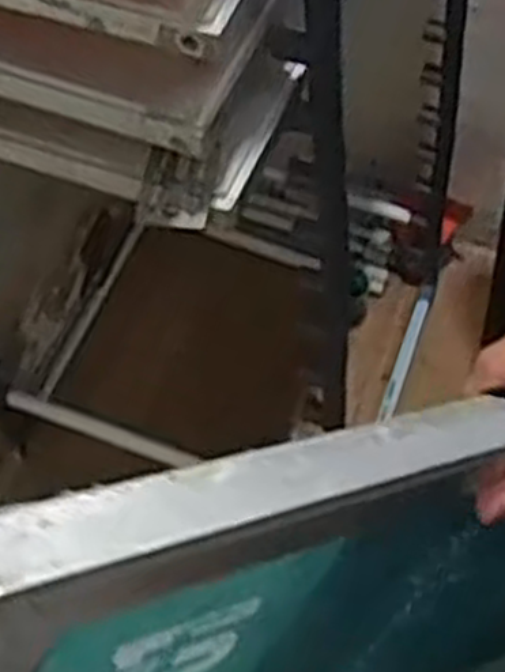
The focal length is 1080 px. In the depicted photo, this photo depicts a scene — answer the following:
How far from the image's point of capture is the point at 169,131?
29.04 inches

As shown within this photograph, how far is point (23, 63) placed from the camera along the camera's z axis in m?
0.763

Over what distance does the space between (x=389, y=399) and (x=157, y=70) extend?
1154mm

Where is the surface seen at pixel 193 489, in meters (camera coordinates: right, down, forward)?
(-0.018, 0.049, 0.360)

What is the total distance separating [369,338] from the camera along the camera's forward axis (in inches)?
70.68

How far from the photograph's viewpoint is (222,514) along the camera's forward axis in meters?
0.359

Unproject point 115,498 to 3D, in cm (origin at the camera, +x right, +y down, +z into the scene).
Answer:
(-4.1, 4.9, 34.6)

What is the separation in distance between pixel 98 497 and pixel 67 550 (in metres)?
0.021

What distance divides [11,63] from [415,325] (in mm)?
1155

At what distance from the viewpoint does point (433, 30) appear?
1.367 metres

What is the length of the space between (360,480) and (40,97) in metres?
0.481

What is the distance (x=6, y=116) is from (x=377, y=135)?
3.366ft

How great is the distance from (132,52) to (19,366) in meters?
1.195

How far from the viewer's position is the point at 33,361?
185.9 centimetres

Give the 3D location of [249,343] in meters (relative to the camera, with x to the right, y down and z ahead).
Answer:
(-0.003, 0.011, 1.989)

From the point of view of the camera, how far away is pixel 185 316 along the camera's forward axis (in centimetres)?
193.8

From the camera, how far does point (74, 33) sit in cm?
72.8

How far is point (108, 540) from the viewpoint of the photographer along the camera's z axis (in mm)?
336
